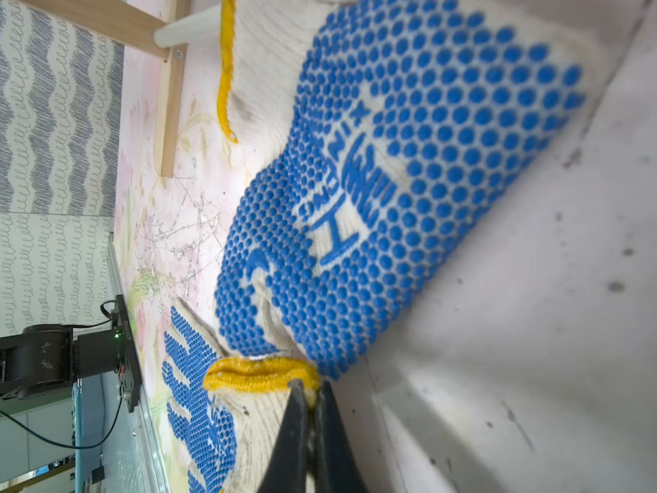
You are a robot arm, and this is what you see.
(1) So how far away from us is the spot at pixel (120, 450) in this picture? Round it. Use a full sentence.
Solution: In this image, the depth of the spot at pixel (120, 450) is roughly 19 in.
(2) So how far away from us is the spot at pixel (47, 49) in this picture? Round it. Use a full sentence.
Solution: In this image, the depth of the spot at pixel (47, 49) is roughly 17 in.
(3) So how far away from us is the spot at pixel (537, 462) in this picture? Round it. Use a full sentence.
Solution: In this image, the depth of the spot at pixel (537, 462) is roughly 3 in.
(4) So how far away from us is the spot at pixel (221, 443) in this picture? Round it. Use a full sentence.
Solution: In this image, the depth of the spot at pixel (221, 443) is roughly 7 in.
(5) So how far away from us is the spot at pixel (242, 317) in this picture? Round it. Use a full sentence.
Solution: In this image, the depth of the spot at pixel (242, 317) is roughly 4 in.
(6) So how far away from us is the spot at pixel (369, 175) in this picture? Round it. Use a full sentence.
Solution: In this image, the depth of the spot at pixel (369, 175) is roughly 3 in.
